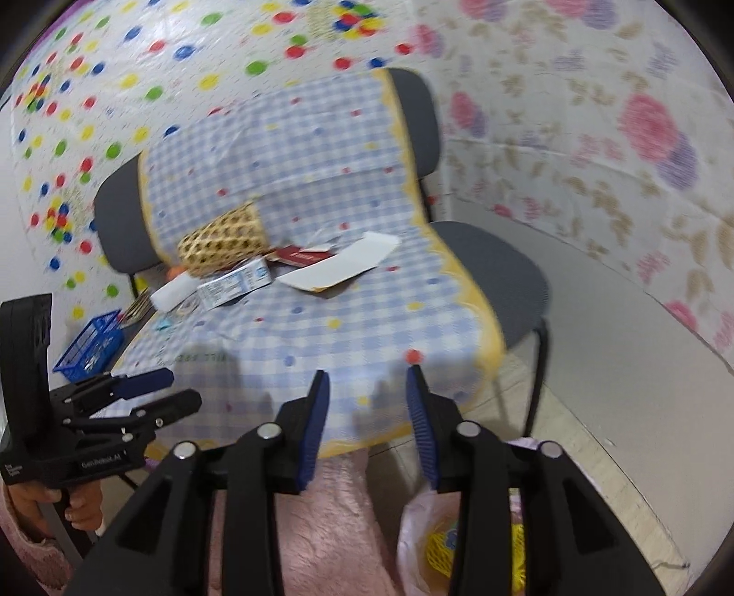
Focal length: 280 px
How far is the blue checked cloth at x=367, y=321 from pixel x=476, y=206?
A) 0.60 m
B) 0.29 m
A)

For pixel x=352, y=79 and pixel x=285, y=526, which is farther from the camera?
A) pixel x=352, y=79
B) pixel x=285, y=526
A)

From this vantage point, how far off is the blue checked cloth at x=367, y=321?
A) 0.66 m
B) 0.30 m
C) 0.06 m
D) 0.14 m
B)

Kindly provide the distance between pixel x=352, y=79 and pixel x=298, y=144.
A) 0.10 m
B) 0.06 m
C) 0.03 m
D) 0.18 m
D)

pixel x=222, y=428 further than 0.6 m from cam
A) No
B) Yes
A)

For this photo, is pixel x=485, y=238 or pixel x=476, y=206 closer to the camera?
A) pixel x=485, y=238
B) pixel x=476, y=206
A)

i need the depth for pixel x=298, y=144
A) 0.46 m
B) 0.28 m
A)

